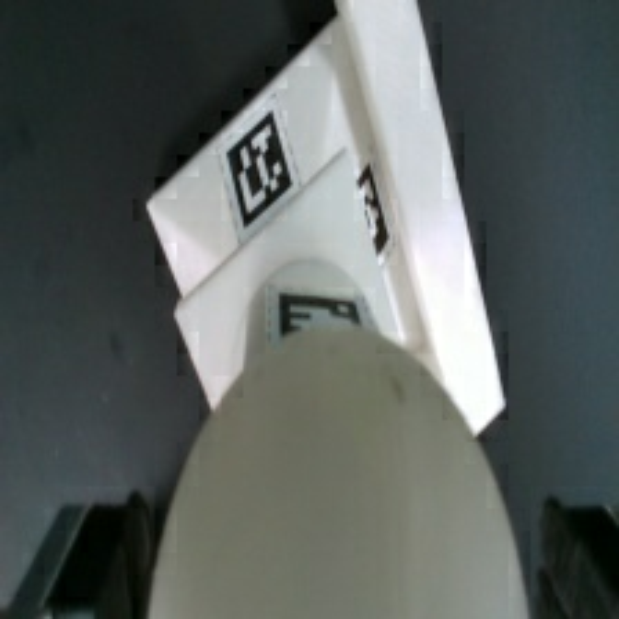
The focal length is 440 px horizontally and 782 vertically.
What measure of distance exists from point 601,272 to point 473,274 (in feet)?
0.272

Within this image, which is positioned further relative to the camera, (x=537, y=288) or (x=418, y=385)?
(x=537, y=288)

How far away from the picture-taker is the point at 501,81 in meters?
0.182

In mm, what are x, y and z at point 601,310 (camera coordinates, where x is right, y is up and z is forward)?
(136, -2, 207)

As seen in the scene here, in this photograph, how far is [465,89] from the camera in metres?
0.181

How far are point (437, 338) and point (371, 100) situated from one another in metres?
0.057

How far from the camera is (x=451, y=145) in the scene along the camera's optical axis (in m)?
0.185

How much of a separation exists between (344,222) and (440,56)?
0.083 meters

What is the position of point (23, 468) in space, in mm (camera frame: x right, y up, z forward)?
(-129, -41, 194)

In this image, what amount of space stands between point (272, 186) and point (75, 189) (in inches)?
3.17

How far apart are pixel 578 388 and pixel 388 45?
144mm

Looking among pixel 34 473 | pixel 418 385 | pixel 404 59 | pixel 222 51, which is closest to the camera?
pixel 418 385

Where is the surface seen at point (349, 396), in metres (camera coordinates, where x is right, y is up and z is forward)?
(0.005, -0.008, 0.066)

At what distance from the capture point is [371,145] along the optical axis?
0.170 m

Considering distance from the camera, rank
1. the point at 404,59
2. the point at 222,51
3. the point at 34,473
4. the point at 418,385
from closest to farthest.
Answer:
the point at 418,385, the point at 404,59, the point at 222,51, the point at 34,473

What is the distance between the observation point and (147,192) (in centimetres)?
17.7

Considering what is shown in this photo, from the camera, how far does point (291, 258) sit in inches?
4.82

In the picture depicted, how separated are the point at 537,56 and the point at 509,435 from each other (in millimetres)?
100

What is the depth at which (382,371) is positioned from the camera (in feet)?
0.223

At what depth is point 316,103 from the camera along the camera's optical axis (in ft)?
0.525

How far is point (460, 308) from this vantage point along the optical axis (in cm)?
16.6

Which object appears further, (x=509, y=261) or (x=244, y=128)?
(x=509, y=261)
